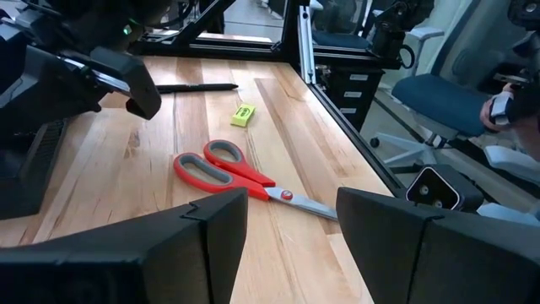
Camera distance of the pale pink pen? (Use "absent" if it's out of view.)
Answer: absent
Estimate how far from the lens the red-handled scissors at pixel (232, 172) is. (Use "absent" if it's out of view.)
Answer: Approximately 27.5 centimetres.
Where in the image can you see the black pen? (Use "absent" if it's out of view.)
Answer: (196, 86)
